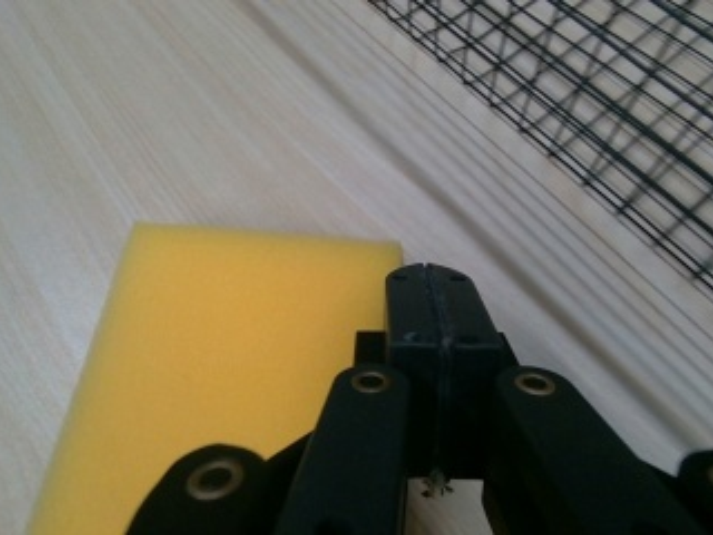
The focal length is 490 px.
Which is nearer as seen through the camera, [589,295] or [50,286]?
[589,295]

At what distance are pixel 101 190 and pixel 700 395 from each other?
18.8 centimetres

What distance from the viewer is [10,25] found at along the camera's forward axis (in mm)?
199

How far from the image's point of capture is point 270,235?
141 mm

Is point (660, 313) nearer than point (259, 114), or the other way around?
point (660, 313)

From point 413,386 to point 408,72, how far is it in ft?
0.41

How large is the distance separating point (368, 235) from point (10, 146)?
13.5cm

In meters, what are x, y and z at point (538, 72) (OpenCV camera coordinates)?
(0.061, -0.066, 0.160)

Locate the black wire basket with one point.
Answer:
(685, 157)

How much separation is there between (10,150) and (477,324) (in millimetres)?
180

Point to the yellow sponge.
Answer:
(228, 368)

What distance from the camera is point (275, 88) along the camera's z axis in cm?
17.2

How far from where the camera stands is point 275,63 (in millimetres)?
176

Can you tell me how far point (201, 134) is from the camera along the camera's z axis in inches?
6.62

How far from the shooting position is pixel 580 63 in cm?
16.0

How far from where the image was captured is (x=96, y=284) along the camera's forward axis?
0.15 m

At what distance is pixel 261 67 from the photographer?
0.18 metres

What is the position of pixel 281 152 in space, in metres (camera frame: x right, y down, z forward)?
(-0.024, -0.038, 0.162)

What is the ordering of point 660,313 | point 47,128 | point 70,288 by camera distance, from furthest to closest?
point 47,128 > point 70,288 > point 660,313
